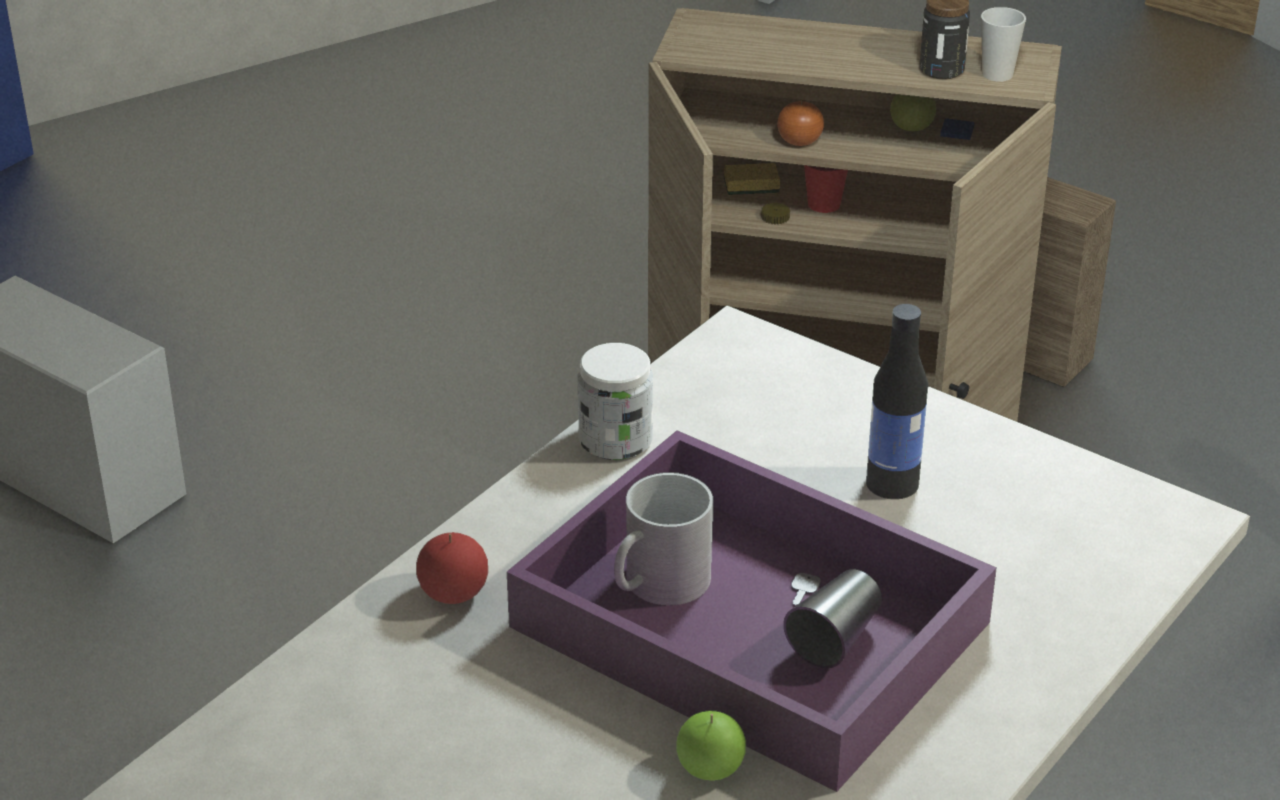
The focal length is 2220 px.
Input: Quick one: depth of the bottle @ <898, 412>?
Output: About 2.41 metres.
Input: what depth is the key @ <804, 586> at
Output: About 2.35 metres.
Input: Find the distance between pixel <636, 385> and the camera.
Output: About 2.48 metres.
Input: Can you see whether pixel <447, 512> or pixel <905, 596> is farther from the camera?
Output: Pixel <447, 512>.
